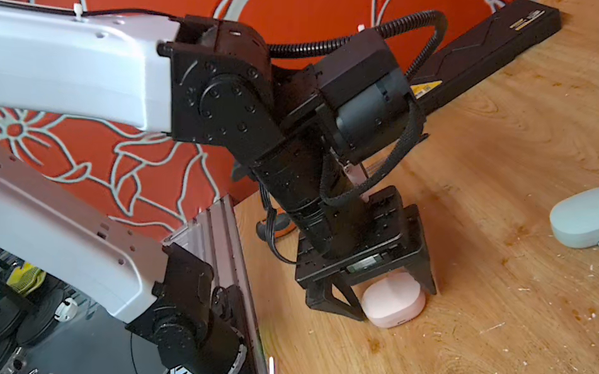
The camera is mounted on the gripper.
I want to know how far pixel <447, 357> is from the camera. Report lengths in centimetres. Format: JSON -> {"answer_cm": 36}
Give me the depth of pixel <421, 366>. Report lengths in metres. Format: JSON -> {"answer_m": 0.37}
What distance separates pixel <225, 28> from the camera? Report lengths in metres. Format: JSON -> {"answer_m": 0.27}
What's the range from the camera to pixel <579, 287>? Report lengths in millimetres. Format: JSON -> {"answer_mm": 354}
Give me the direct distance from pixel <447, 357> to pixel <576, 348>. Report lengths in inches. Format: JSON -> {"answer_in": 4}
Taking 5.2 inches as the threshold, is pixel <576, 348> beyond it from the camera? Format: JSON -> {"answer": true}
